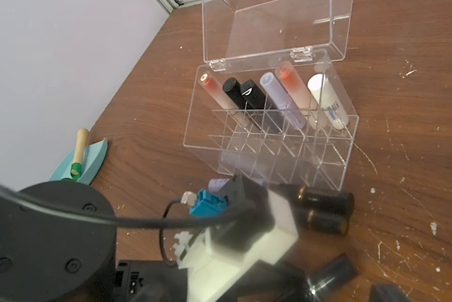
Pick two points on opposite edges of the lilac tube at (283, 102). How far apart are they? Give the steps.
True span ~ 7.6 cm
Opposite edges: (262, 74), (303, 129)
Span in the image = sqrt((303 - 262)**2 + (129 - 74)**2) = 69 px
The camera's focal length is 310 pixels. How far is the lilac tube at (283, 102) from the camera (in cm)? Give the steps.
Depth = focal length * true span / span in the image = 310 * 7.6 / 69 = 34.1 cm
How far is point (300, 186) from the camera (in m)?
0.335
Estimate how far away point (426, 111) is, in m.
0.319
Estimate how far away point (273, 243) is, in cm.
18.7
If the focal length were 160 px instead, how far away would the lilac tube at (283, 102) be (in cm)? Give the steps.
Depth = focal length * true span / span in the image = 160 * 7.6 / 69 = 17.6 cm
